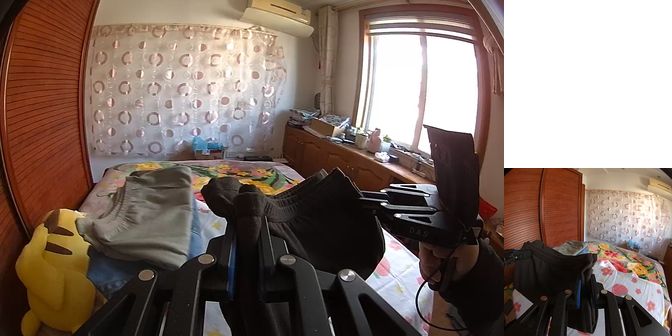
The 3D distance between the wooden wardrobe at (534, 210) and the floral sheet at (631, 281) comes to 100 cm.
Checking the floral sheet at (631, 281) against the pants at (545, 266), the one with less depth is the pants.
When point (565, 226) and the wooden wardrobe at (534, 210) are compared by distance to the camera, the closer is the wooden wardrobe at (534, 210).
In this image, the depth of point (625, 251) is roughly 119 cm.
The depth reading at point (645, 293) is 23 cm.
